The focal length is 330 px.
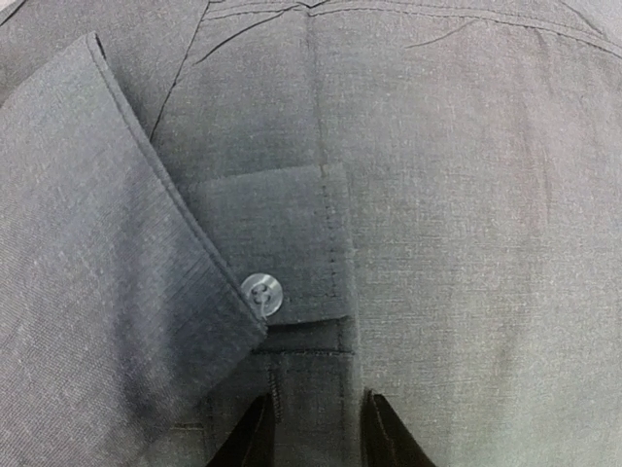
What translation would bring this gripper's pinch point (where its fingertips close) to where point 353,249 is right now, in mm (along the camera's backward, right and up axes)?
(-8, 10, 50)

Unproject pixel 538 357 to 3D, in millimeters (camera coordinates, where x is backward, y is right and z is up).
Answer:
(-93, 78, -41)

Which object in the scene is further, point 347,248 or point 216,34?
point 216,34

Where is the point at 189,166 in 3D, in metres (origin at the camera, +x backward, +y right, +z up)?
(-0.108, -0.045, 0.026)

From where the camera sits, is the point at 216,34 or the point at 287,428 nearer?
the point at 287,428

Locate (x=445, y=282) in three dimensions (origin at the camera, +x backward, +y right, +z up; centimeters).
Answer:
(-9.8, 4.1, -1.3)

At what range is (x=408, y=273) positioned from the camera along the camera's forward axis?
99 millimetres

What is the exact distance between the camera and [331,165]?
0.320 feet

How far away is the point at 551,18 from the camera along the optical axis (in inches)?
4.23

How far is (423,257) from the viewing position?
3.92 inches

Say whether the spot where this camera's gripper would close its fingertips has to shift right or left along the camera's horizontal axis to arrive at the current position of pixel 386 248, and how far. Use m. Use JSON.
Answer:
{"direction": "right", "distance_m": 0.020}

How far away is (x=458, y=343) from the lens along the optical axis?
0.311 ft

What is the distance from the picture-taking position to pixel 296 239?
0.304 ft

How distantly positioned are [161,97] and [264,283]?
3.55 inches

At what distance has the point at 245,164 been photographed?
0.350 feet

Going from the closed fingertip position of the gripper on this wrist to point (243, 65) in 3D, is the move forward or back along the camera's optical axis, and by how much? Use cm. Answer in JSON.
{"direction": "forward", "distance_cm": 2.2}

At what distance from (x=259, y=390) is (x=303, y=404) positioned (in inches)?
0.55

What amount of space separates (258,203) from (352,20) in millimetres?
87

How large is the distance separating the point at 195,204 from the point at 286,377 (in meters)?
0.06

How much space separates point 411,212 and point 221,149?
68 millimetres

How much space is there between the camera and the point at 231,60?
11.6cm

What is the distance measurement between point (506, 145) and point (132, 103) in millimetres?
151

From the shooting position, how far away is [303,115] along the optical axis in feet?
0.36

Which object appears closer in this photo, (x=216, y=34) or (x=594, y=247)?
(x=594, y=247)

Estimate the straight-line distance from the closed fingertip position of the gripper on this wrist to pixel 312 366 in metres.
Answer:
0.02
